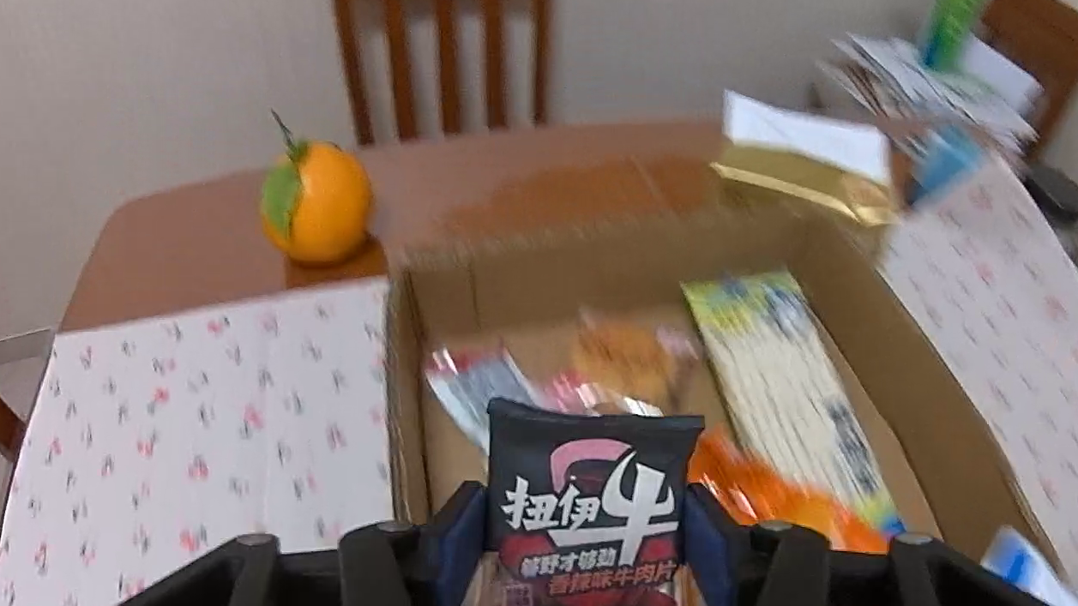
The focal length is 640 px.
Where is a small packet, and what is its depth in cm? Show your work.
Position in the image: (464, 378)
Opposite edges: (446, 412), (514, 362)
Apparent span = sqrt((514 - 446)^2 + (412 - 362)^2) = 84 px
Actual span ≈ 4.3 cm
Distance from the camera = focal length * actual span / apparent span = 640 * 4.3 / 84 = 32.8 cm
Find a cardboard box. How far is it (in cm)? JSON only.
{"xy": [521, 293], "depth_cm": 34.9}
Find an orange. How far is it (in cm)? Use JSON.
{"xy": [316, 193], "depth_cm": 37.7}
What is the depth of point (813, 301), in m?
0.388
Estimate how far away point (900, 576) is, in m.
0.080
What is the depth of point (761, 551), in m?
0.105
